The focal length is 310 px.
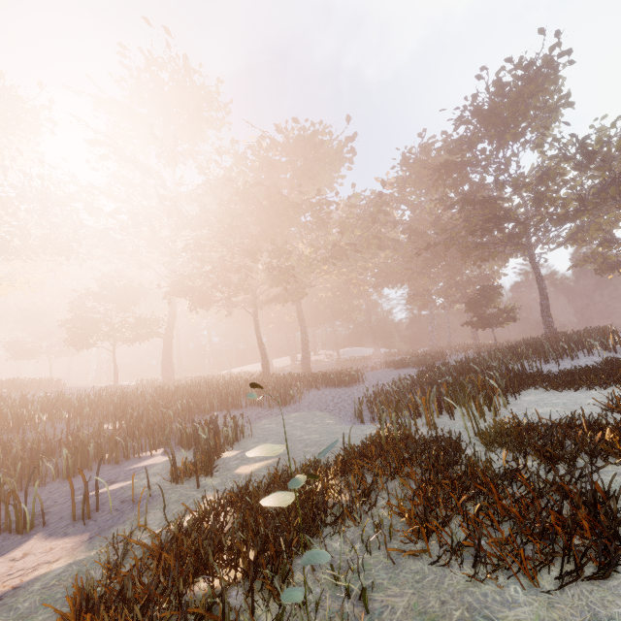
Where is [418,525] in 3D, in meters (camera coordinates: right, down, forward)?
(1.38, 2.74, 3.96)

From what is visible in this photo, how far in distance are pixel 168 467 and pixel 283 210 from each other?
27.7m

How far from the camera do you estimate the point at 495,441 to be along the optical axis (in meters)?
6.50

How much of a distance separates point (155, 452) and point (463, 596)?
12550 millimetres

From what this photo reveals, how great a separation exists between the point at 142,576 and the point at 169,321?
130 ft

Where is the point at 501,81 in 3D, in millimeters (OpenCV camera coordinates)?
(17990, -21561, 29297)

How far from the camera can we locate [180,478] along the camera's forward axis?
8.09 meters

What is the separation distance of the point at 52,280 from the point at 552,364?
6721cm

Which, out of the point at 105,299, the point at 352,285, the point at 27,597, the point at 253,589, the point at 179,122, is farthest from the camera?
the point at 352,285

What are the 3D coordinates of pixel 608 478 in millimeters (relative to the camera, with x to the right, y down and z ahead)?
(4335, 2446, 4512)

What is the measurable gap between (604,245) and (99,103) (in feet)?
191

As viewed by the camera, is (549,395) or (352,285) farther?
(352,285)

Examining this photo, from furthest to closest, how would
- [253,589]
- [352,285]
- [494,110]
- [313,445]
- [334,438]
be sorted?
1. [352,285]
2. [494,110]
3. [334,438]
4. [313,445]
5. [253,589]

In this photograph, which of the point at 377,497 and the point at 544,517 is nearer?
the point at 544,517

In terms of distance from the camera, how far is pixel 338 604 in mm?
3219

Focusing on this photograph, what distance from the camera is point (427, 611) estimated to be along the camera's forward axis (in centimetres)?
295

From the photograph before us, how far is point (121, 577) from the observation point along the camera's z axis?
3895 millimetres

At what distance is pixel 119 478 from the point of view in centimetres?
948

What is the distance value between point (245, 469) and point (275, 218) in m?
29.6

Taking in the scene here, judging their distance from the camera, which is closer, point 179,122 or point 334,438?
point 334,438

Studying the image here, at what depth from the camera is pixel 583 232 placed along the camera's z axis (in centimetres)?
3194

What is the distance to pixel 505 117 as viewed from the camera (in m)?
29.2

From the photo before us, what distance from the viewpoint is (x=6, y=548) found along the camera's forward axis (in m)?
5.90
